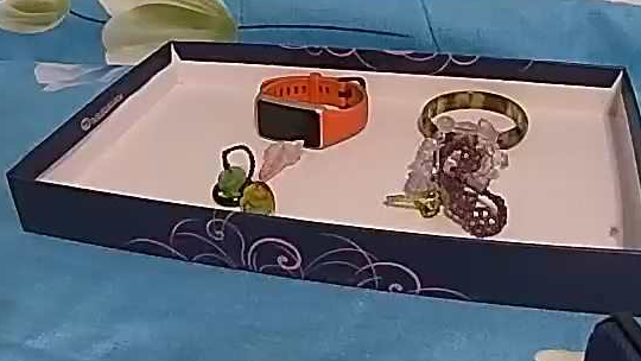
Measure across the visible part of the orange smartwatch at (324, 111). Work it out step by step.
Actual span ≈ 6.3 cm
Endpoints: (256, 111), (368, 111)
Span in pixels = 368 - 256 = 112 px
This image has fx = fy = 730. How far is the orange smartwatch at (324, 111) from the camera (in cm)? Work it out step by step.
Distance from the camera = focal length * actual span / span in pixels = 730 * 6.3 / 112 = 41.1 cm
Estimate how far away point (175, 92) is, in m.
0.487
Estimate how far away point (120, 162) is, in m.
0.406
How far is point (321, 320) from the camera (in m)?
0.282
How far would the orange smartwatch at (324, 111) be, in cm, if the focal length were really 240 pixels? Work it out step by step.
Distance from the camera = focal length * actual span / span in pixels = 240 * 6.3 / 112 = 13.5 cm
